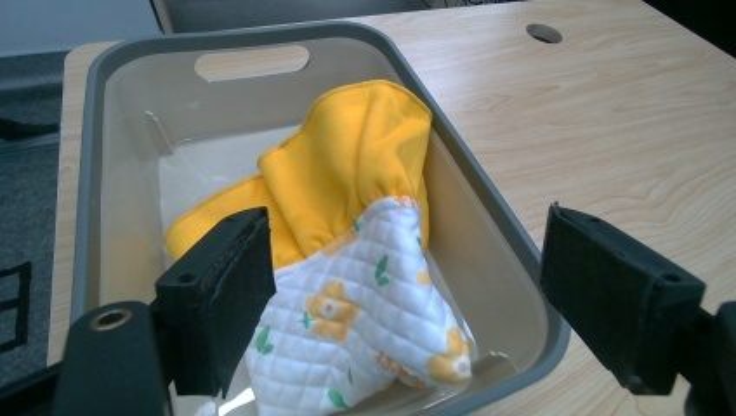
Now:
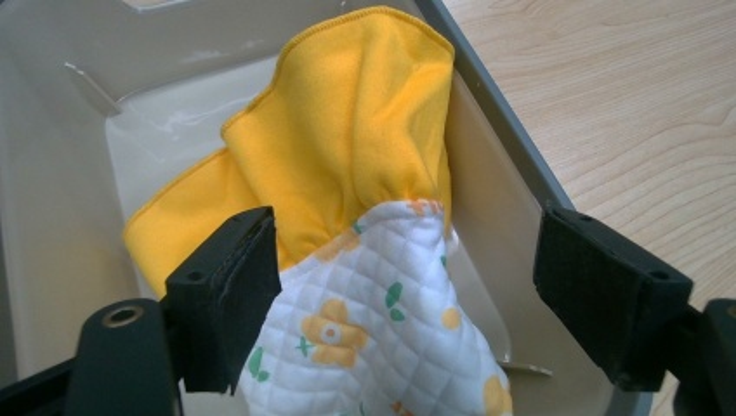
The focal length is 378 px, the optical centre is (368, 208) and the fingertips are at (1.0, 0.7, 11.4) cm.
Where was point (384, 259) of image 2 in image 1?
[375, 242]
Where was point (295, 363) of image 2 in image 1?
[298, 335]
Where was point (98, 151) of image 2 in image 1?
[152, 178]
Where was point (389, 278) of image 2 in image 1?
[378, 254]
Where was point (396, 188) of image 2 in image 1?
[387, 187]
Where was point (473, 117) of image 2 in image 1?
[446, 164]
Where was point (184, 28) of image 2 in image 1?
[237, 96]
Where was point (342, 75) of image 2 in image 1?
[354, 119]
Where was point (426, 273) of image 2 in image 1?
[406, 245]
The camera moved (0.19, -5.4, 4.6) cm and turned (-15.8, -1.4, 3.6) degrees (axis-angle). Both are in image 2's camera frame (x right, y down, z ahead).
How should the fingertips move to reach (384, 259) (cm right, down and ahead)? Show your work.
Same point in image 1: (375, 242)
Lens distortion: small
With the camera's turn undone = (375, 242) rotated by (15.8, 1.4, -3.6) degrees = (383, 136)
Disparity in y = 136 - 259 = -123 px
Pixels from centre = 136 - 208 = -72 px
Depth = (focal length * move down - pixels from centre * move ahead) / disparity = (378 * (-5.4) - (-72) * 4.6) / (-123) = (-2041.2 - (-331.2)) / (-123) = -1710 / (-123) = 13.9 cm
Right of the camera = (x - centre x) * depth / focal length = (384 - 368) * 13.9 / 378 = 0.6 cm
Down from the camera = (y - centre y) * depth / focal length = (259 - 208) * 13.9 / 378 = 1.9 cm
Offset = (right, down, depth) - fingertips = (0.6, 1.9, 13.9) - (1.0, 0.7, 11.4) = (-0.4, 1.2, 2.5) cm
Between the fingers? no
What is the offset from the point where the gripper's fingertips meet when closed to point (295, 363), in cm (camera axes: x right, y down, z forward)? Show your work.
Same point in image 1: (298, 335)
Lens distortion: small
With the camera's turn undone = (298, 335) rotated by (15.8, 1.4, -3.6) degrees = (315, 230)
Disparity in y = 230 - 363 = -133 px
Pixels from centre = 230 - 208 = 22 px
Depth = (focal length * move down - pixels from centre * move ahead) / disparity = (378 * (-5.4) - 22 * 4.6) / (-133) = (-2041.2 - 101.2) / (-133) = -2142.4 / (-133) = 16.1 cm
Right of the camera = (x - centre x) * depth / focal length = (295 - 368) * 16.1 / 378 = -3.1 cm
Down from the camera = (y - centre y) * depth / focal length = (363 - 208) * 16.1 / 378 = 6.6 cm
Offset = (right, down, depth) - fingertips = (-3.1, 6.6, 16.1) - (1.0, 0.7, 11.4) = (-4.1, 5.9, 4.7) cm
Between the fingers? no
